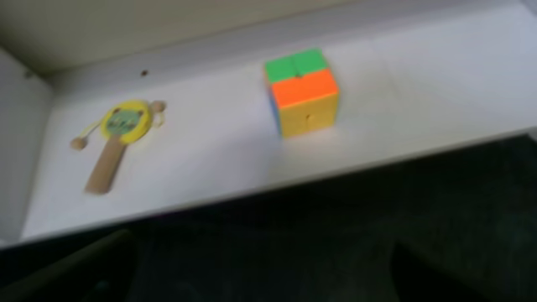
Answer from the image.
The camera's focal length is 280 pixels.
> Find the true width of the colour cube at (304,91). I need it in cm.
5.3 cm.
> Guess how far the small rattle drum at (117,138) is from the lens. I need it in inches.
10.5 in.
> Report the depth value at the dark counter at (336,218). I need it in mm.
309 mm.
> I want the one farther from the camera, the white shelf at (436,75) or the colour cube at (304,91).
The white shelf.
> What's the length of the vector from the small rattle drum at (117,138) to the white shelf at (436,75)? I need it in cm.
32.3 cm.
